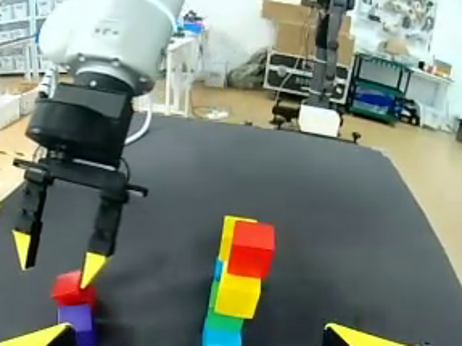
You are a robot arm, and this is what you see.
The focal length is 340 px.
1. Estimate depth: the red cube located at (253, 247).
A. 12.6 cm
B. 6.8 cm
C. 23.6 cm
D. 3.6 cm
C
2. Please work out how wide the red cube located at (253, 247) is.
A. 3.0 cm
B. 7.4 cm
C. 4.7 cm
A
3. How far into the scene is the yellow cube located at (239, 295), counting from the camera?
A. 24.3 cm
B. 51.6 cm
A
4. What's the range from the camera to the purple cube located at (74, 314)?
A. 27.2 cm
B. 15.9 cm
A
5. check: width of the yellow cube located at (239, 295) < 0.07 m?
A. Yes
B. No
A
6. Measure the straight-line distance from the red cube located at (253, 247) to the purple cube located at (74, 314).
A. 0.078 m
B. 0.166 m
B
